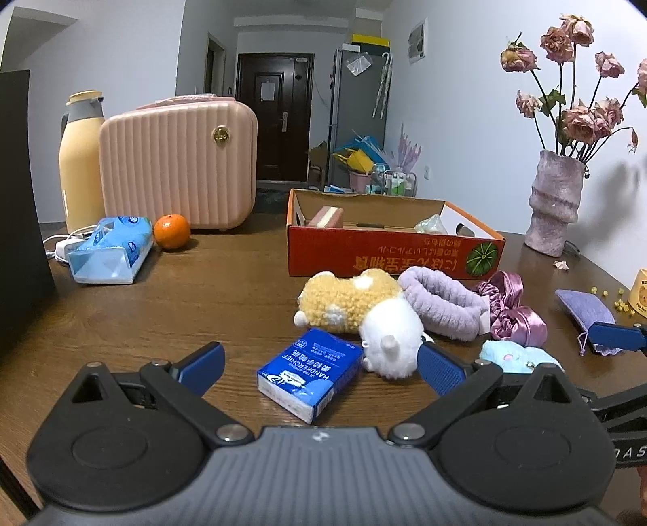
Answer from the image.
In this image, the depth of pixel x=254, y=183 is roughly 534 millimetres.
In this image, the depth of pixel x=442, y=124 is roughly 1558 millimetres.
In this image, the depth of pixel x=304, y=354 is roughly 232 millimetres.
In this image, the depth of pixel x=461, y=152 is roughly 1369 millimetres.
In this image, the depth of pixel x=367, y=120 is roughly 2734 millimetres.
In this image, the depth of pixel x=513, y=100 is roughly 886 millimetres.
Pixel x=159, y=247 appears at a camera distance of 454 millimetres.
